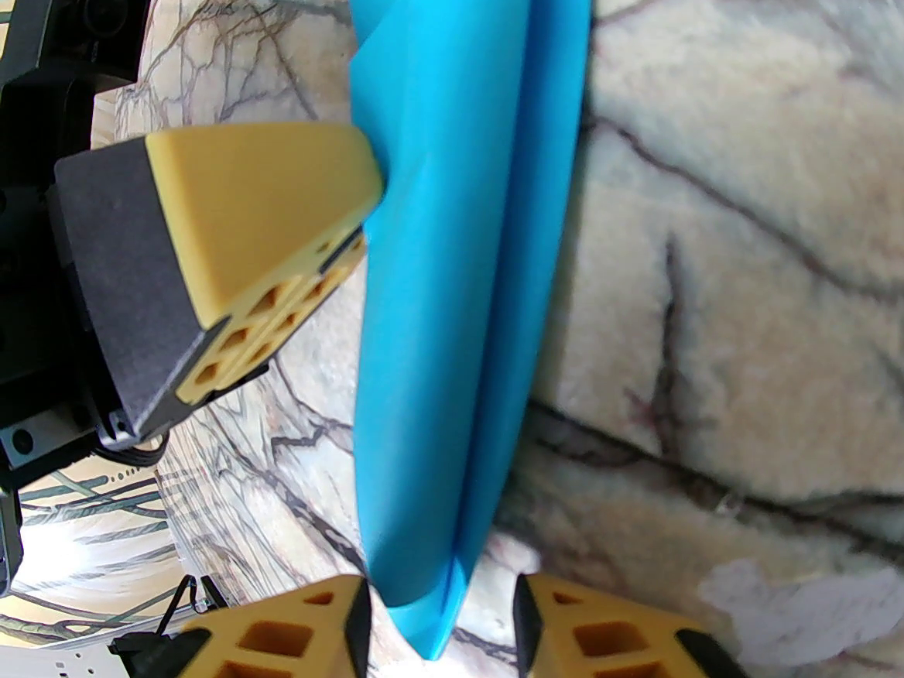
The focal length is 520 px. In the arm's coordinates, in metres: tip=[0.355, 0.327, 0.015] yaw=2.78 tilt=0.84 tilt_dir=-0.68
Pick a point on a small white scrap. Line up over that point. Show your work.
Small white scrap: pixel (804, 606)
Going straight down, the gripper lands at: (461, 557)
Offset right in the image ≈ 0.061 m
Offset up in the image ≈ 0.011 m (measured in the arm's xy plane; from this camera angle, the point appears below the landing spot)
Image right, in the arm's axes = (cos(yaw), sin(yaw)) = (cos(2.78), sin(2.78)) = (-0.935, 0.354)
Image up, in the arm's axes = (-sin(yaw), cos(yaw)) = (-0.354, -0.935)
Move = offset right * image right + offset up * image up = 0.061 * (-0.935, 0.354) + 0.011 * (-0.354, -0.935) = (-0.061, 0.011) m
Goal = tip + move = (0.355, 0.327) + (-0.061, 0.011) = (0.294, 0.338) m
Length of the move = sqrt((-0.061)^2 + 0.011^2) = 0.062 m
Lined up before moving (within 0.02 m)? 0.062 >= 0.02, so no
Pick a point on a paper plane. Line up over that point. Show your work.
Paper plane: pixel (463, 207)
Going straight down, the gripper lands at: (461, 557)
Offset right in the image ≈ 0.005 m
Offset up in the image ≈ 0.064 m
Image right, in the arm's axes = (cos(yaw), sin(yaw)) = (cos(2.78), sin(2.78)) = (-0.935, 0.354)
Image up, in the arm's axes = (-sin(yaw), cos(yaw)) = (-0.354, -0.935)
Move = offset right * image right + offset up * image up = 0.005 * (-0.935, 0.354) + 0.064 * (-0.354, -0.935) = (-0.027, -0.058) m
Goal = tip + move = (0.355, 0.327) + (-0.027, -0.058) = (0.328, 0.269) m
Length of the move = sqrt((-0.027)^2 + (-0.058)^2) = 0.064 m
Lined up before moving (within 0.02 m)? 0.064 >= 0.02, so no
